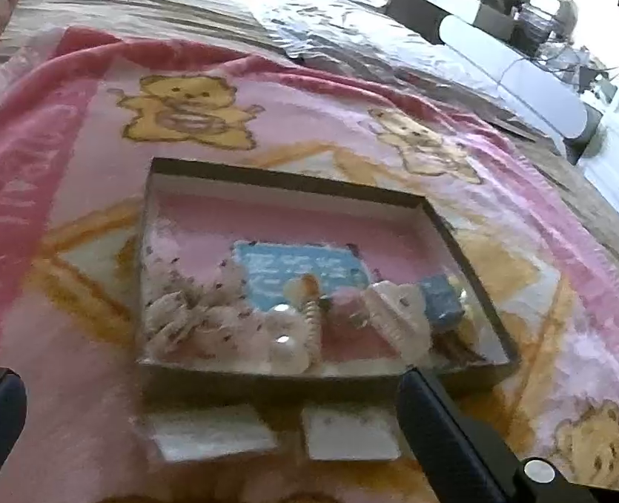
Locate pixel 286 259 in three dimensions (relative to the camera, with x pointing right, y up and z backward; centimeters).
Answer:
(-2.0, -0.7, -39.8)

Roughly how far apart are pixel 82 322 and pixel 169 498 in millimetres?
138

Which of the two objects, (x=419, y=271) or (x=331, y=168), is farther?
(x=331, y=168)

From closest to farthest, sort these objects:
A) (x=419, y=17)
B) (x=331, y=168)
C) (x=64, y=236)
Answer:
1. (x=64, y=236)
2. (x=331, y=168)
3. (x=419, y=17)

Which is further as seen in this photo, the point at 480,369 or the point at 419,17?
the point at 419,17

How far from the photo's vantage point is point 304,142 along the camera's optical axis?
0.586 m

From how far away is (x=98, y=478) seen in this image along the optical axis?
0.207 metres

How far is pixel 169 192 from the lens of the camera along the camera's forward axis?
1.344 ft

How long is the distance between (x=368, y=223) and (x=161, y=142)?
0.801 ft

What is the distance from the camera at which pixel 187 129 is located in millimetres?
518

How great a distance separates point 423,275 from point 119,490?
34.2 centimetres

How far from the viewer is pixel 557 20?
6.353 ft

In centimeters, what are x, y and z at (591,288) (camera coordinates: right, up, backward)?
(42.3, -5.2, -58.1)

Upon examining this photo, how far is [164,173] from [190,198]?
34mm

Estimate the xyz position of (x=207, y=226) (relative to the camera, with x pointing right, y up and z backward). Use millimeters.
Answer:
(-90, 22, -397)

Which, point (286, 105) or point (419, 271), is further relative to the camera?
point (286, 105)

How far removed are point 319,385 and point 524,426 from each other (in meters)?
0.209

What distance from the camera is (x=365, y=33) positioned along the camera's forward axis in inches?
51.73

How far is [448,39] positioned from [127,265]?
8.194 ft

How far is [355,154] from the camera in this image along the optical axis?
0.609 m

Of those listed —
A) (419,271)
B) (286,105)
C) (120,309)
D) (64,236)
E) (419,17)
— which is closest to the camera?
(120,309)

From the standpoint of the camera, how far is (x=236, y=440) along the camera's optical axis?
24.1cm

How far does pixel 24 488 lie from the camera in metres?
0.184
